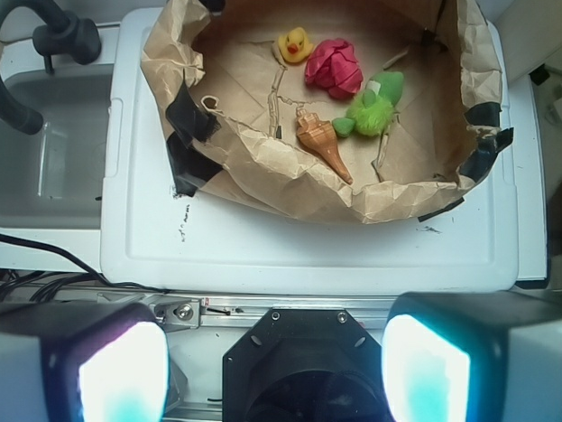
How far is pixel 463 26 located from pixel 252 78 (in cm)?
19.0

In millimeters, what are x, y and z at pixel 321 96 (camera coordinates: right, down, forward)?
(42, -118, 307)

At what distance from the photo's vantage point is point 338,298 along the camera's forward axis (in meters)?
0.281

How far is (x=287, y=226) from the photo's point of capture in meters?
0.285

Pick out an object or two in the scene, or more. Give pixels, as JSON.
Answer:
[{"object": "grey sink", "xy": [44, 165]}]

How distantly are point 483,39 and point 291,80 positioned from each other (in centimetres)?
17.1

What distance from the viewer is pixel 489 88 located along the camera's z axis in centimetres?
20.3

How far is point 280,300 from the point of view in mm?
279

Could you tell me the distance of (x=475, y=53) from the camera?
8.01 inches

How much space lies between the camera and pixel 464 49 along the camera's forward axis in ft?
0.676

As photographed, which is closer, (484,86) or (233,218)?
(484,86)

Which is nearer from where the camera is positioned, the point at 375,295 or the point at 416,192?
the point at 416,192

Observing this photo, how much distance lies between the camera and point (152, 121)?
0.952 ft

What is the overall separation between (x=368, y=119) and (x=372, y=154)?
0.124 ft

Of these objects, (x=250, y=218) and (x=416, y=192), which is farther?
(x=250, y=218)

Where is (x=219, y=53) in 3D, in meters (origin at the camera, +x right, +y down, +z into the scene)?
(-0.064, -0.166, 0.307)

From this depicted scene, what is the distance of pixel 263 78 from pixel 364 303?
0.246 m

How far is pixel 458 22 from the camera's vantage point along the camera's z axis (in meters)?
0.209
